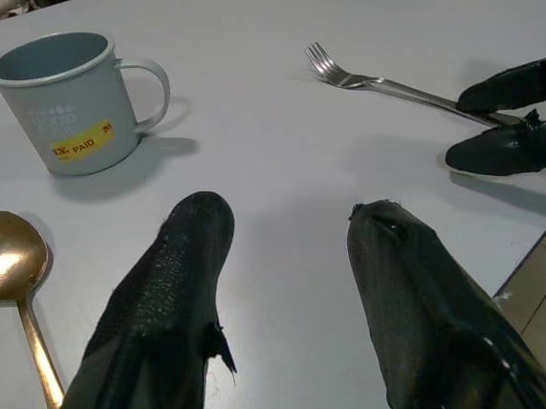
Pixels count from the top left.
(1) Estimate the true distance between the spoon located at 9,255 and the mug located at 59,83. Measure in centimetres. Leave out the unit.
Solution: 10.2
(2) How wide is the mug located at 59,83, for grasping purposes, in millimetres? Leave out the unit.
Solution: 83
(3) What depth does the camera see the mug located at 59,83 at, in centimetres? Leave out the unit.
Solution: 22.3
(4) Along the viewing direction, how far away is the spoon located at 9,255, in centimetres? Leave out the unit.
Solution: 21.5
